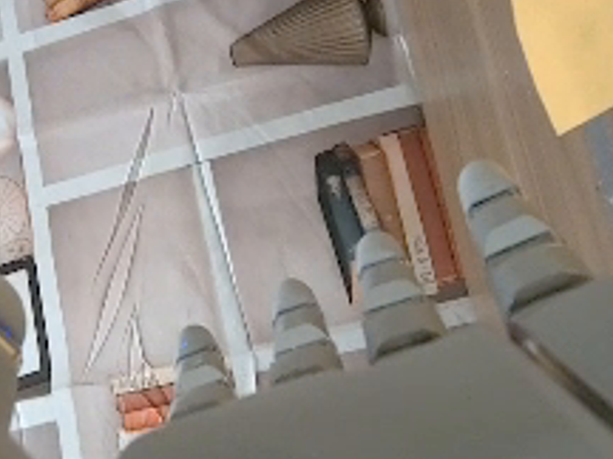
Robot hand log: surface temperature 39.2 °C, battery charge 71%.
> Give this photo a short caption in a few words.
Grey robot fingers above a shelf print
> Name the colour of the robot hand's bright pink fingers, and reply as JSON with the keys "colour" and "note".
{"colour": "grey", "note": "The fingers are grey, not bright pink."}
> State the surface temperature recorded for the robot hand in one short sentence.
The robot hand's recorded surface temperature is 39.2 °C.
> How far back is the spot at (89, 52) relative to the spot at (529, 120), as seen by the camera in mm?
~202 millimeters
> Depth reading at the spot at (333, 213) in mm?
~525 millimeters
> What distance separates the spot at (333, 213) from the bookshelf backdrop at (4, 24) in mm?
~354 millimeters
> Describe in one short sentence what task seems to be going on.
A grey robotic hand is hovering over a printed sheet, though no clear task is evident.
